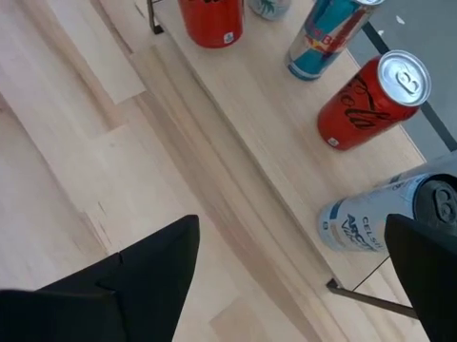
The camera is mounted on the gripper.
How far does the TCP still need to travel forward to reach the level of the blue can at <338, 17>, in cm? 22.0 cm.
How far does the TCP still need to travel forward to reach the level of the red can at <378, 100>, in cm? 17.9 cm.
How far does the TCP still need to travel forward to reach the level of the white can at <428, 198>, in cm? 9.9 cm.
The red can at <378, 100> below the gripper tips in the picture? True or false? False.
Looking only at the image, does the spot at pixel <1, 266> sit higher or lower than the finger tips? Lower.
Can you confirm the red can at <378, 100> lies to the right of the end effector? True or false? True.
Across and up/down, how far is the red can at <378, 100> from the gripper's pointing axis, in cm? Right by 8.7 cm; up by 2.1 cm.
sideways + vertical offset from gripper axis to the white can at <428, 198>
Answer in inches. Right by 4.0 in; down by 1.4 in.
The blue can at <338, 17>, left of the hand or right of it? Right.
